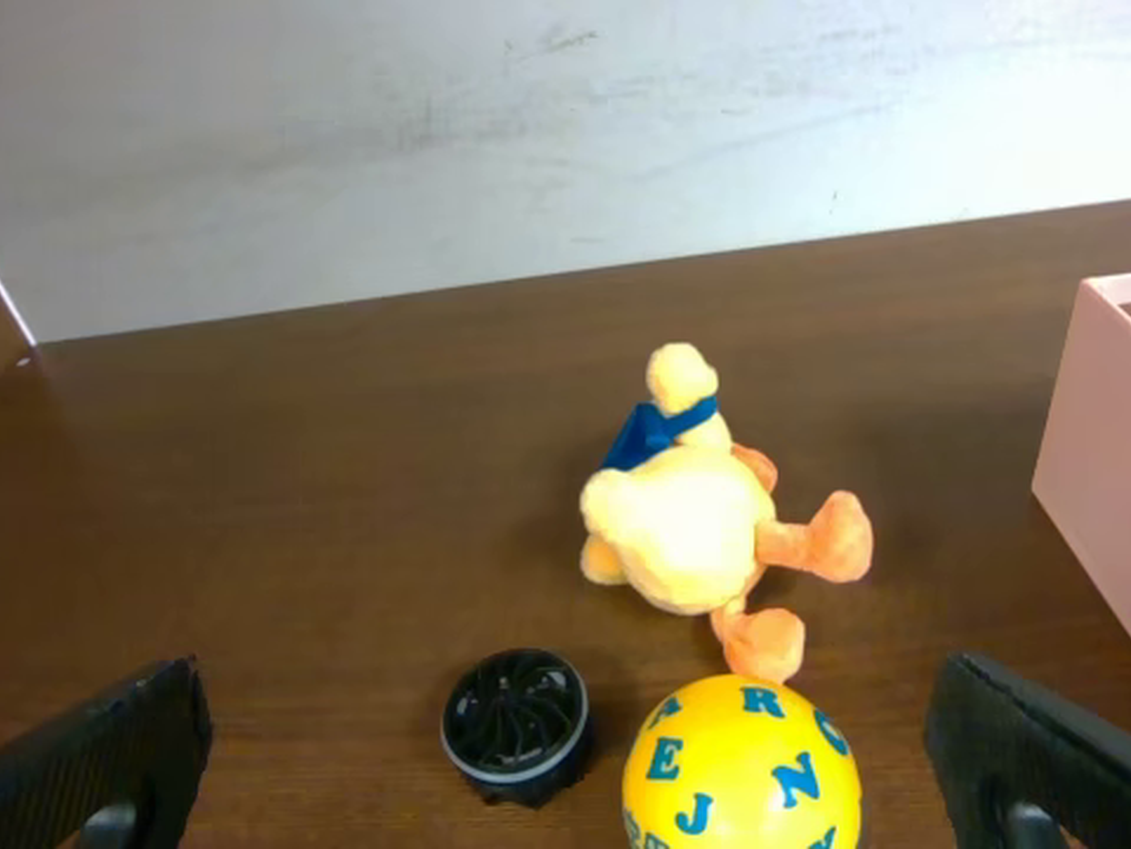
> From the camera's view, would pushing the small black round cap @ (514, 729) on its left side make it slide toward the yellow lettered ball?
Yes
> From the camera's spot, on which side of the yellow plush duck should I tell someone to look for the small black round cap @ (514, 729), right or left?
Left
